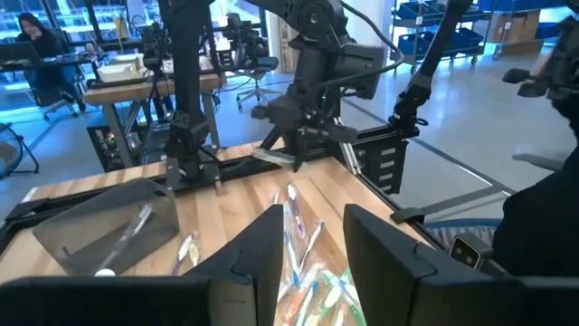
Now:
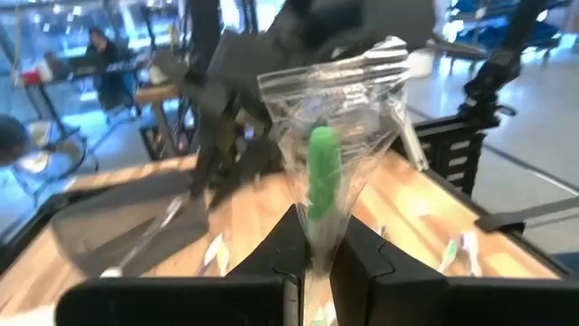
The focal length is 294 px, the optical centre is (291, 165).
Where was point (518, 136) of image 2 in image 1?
[447, 134]
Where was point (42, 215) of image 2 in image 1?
[10, 226]
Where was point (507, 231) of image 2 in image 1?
[412, 222]
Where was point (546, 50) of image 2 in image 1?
[474, 56]
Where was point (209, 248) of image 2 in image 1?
[181, 247]
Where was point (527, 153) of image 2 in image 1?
[455, 149]
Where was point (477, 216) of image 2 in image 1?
[392, 211]
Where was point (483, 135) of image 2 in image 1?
[407, 142]
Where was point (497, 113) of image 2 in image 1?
[416, 124]
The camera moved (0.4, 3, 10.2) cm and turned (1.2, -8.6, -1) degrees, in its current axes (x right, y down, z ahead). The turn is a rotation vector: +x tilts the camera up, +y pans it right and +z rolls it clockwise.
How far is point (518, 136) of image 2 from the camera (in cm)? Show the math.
Same point in image 1: (447, 134)
Lens distortion: small
With the camera's turn undone = (447, 134) rotated by (-1.2, 8.6, 1) degrees = (509, 141)
Disparity in x = 509 − 518 = -9 px, too small to triangulate
Depth ≈ 242.8 cm
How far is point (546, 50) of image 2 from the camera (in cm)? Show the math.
Same point in image 1: (474, 56)
Lens distortion: small
With the camera's turn undone = (474, 56) rotated by (-1.2, 8.6, 1) degrees = (542, 55)
Disparity in y = 55 − 50 = 5 px, too small to triangulate
Depth ≈ 456.4 cm
